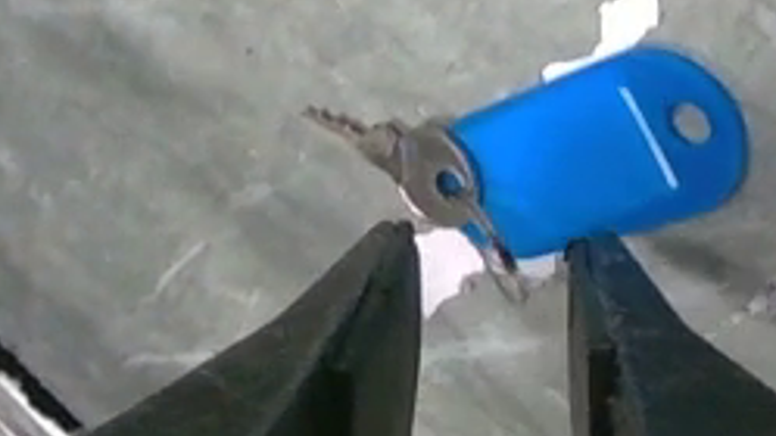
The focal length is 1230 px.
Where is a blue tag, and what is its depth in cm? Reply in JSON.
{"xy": [624, 144], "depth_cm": 14.9}
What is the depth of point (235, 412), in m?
0.087
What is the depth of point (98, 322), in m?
0.239
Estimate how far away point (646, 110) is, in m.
0.147
